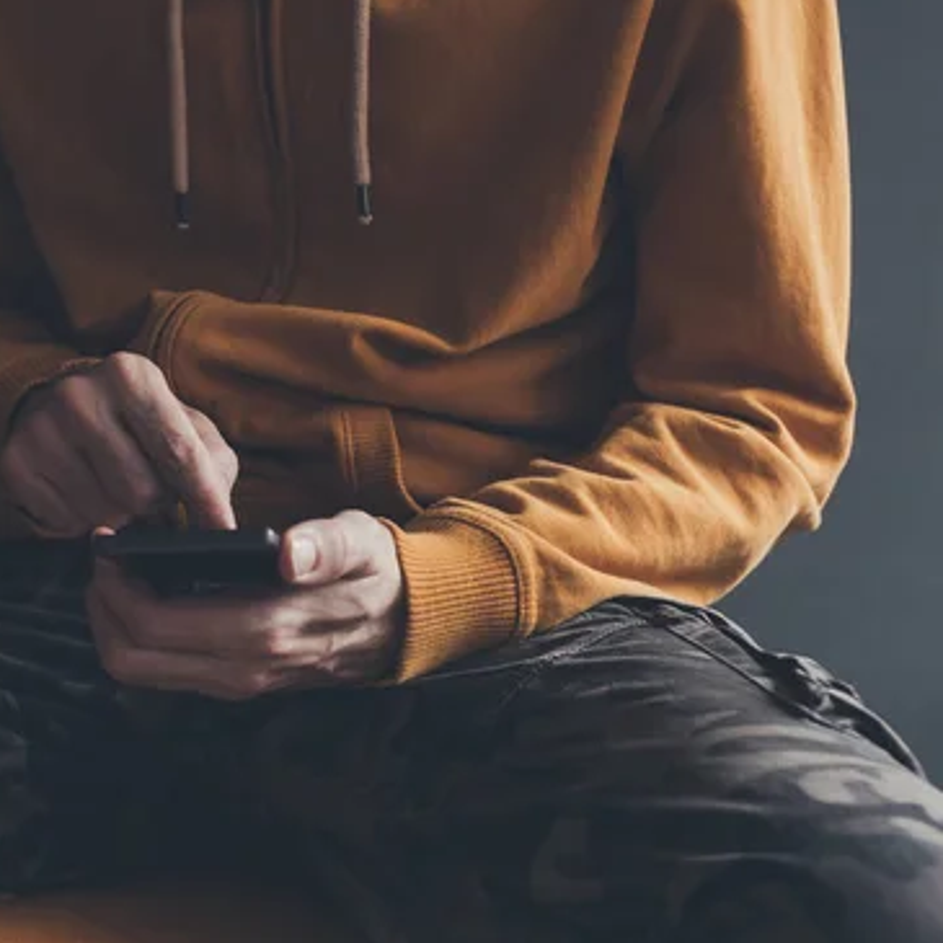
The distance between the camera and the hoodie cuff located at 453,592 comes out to 1.27 m.
